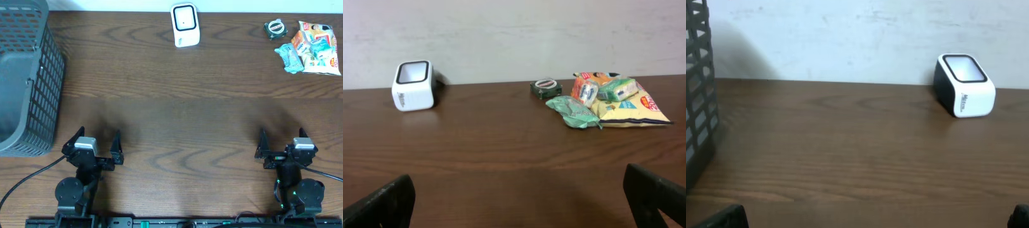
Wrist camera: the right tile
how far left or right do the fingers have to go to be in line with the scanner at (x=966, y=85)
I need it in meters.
0.159 meters right to line up with the scanner at (x=966, y=85).
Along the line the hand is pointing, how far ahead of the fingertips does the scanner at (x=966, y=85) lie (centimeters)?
The scanner at (x=966, y=85) is 39.7 centimeters ahead.
